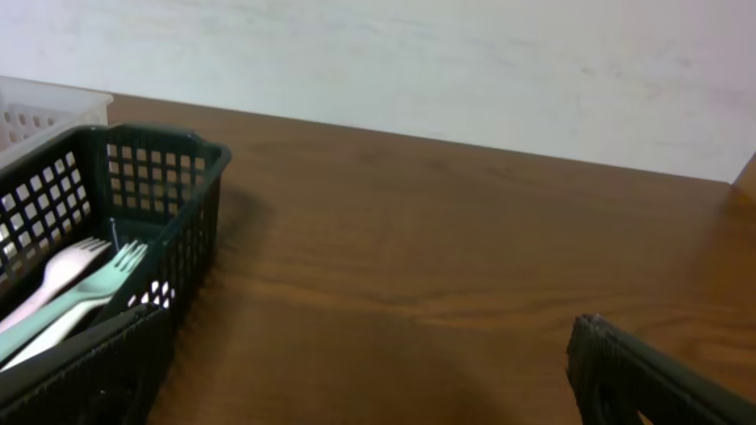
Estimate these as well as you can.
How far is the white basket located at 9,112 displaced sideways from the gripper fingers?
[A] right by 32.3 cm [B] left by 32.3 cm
[B] left by 32.3 cm
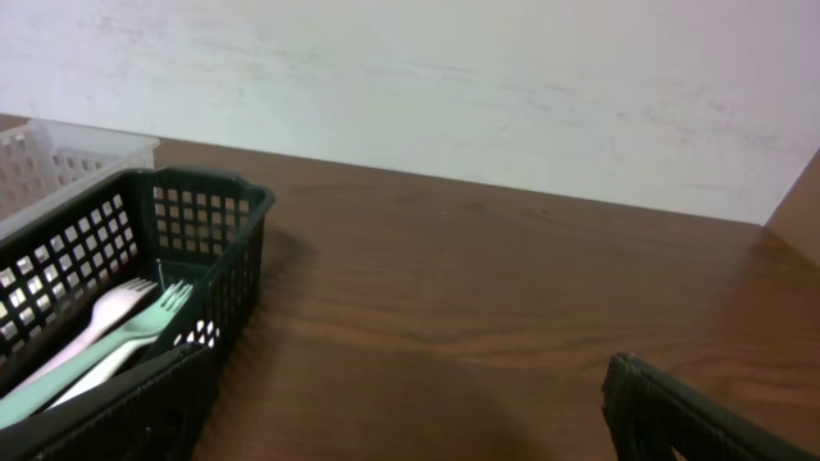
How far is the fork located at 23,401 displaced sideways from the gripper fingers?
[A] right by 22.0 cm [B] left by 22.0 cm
[B] left by 22.0 cm
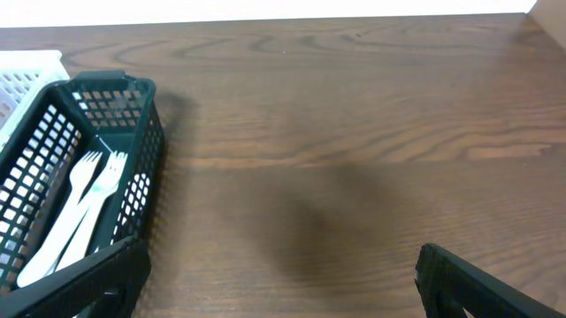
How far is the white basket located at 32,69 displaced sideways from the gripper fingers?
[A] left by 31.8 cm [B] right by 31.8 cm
[A] left by 31.8 cm
